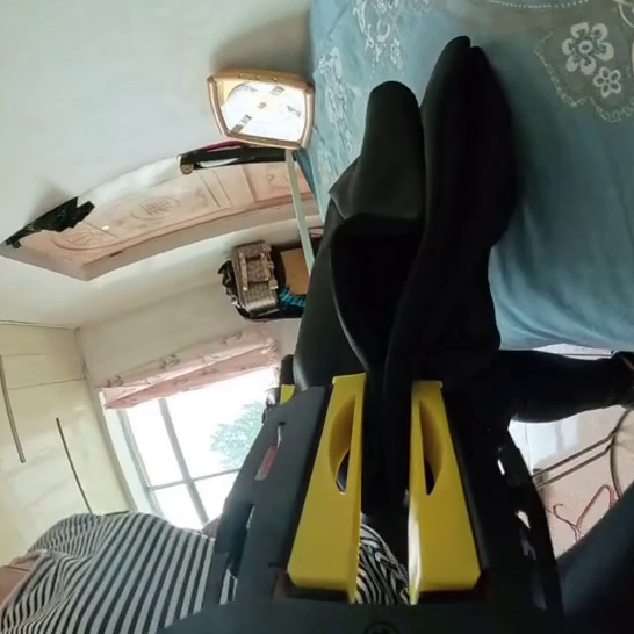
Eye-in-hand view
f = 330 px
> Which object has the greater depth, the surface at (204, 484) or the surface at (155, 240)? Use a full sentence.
In this photo, of the surface at (204, 484) and the surface at (155, 240), the more distant one is the surface at (204, 484).
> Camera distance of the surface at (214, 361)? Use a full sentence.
Judging by eye, the surface at (214, 361) is 450 cm from the camera.
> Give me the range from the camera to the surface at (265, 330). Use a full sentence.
From the viewpoint of this photo, the surface at (265, 330) is 447 cm away.
